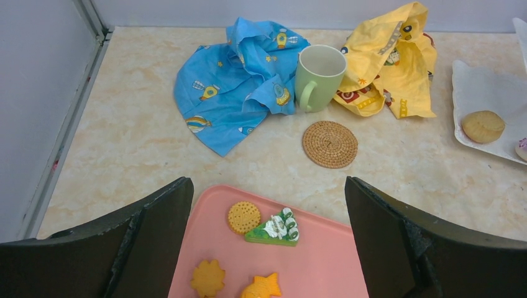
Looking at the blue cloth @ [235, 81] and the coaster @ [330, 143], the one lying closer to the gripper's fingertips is the coaster.
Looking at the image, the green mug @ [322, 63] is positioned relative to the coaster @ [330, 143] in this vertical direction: up.
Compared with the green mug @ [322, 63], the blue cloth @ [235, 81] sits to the left in the photo.
